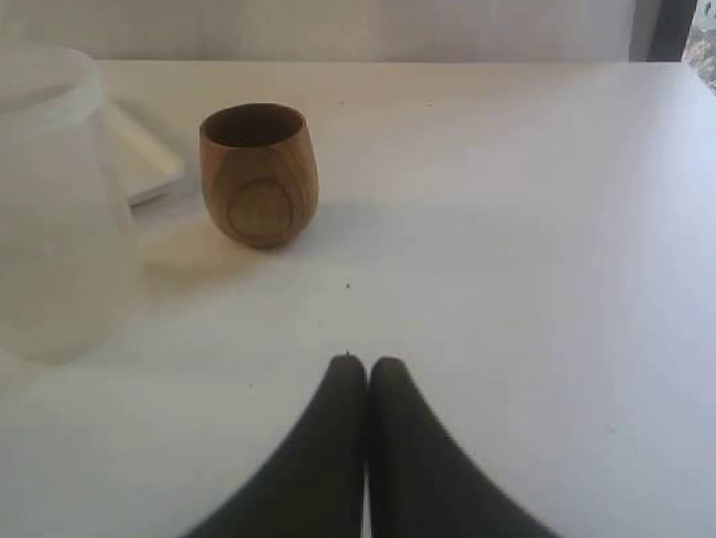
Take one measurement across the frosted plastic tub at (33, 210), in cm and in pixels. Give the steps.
Physical size ≈ 17.0 cm
Opposite edges: (18, 48), (46, 358)
Apparent size = √((46 − 18)² + (358 − 48)²) = 311 px
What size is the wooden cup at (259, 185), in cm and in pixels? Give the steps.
Physical size ≈ 10.2 cm
Opposite edges: (255, 103), (263, 247)
Apparent size = √((263 − 255)² + (247 − 103)²) = 144 px
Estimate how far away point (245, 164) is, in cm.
41.5
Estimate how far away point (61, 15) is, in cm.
76.7
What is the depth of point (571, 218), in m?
0.486
